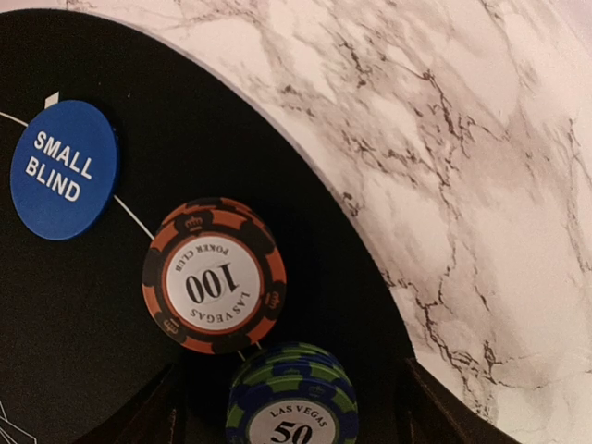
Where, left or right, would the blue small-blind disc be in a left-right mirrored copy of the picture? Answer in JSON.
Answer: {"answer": "right"}
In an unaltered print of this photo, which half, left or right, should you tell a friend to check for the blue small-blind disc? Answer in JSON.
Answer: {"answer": "left"}
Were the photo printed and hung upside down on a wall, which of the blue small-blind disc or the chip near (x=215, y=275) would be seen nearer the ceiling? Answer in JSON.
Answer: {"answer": "the chip"}
